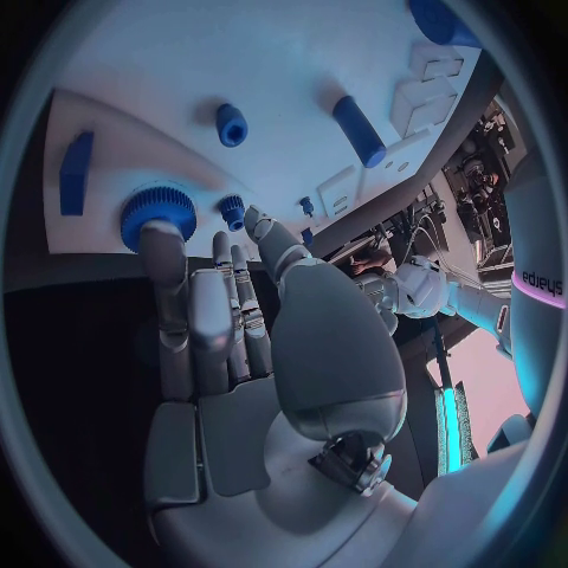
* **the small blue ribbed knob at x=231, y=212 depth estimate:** 5.1in
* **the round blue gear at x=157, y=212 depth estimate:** 3.4in
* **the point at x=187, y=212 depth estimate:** 4.1in
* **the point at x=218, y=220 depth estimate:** 5.9in
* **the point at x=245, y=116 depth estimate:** 2.5in
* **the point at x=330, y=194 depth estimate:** 7.4in
